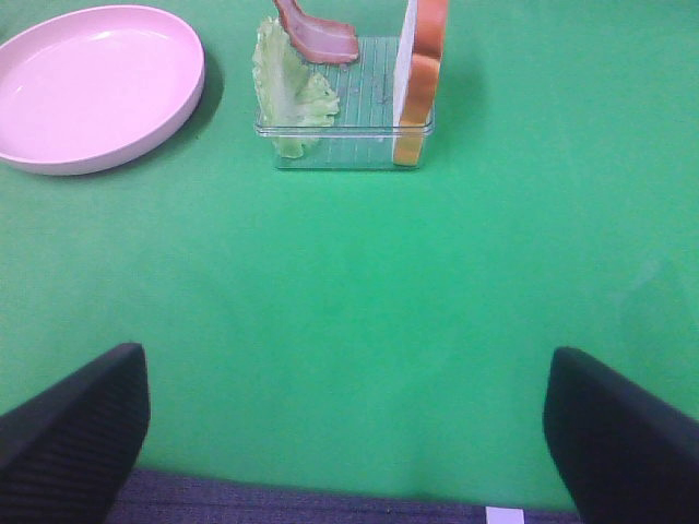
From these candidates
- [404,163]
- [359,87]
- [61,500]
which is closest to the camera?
[61,500]

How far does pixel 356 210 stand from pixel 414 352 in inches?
4.67

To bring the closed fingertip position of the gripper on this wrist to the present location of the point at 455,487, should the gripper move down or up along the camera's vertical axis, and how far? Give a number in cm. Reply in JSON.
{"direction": "down", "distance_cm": 10.0}

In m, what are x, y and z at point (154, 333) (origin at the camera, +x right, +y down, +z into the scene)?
(-0.130, 0.061, 0.365)

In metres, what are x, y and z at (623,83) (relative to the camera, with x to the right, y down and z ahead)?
(0.221, -0.128, 0.446)

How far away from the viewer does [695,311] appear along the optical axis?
1.092 ft

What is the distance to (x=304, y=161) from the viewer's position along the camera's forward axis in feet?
1.40

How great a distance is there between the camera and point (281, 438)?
318 mm

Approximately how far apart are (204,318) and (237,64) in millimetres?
258

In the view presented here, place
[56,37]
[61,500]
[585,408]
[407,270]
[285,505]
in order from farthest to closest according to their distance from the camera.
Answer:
[56,37] > [407,270] > [285,505] > [585,408] > [61,500]

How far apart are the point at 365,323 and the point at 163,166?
0.22 metres

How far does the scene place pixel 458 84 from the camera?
466mm

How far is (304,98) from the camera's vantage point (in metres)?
0.46

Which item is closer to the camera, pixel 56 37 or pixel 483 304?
pixel 483 304

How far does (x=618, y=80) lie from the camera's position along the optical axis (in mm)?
449

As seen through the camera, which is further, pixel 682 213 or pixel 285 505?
pixel 682 213

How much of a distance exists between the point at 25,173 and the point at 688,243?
50.5 centimetres

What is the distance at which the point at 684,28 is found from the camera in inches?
18.66

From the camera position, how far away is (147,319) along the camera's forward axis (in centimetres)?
37.2

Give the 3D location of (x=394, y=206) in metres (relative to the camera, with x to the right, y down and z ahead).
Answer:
(0.034, -0.026, 0.402)

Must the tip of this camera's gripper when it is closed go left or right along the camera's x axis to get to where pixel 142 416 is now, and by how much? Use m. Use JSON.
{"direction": "left", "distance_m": 0.042}

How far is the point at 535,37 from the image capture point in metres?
0.49

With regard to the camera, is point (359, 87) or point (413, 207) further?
point (359, 87)

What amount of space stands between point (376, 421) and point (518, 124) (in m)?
0.26

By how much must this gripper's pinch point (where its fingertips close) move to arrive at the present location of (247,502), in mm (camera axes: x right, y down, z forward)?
(-55, 108, 175)

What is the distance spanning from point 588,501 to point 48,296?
1.253 feet

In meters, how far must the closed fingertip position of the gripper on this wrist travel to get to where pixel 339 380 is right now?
0.22
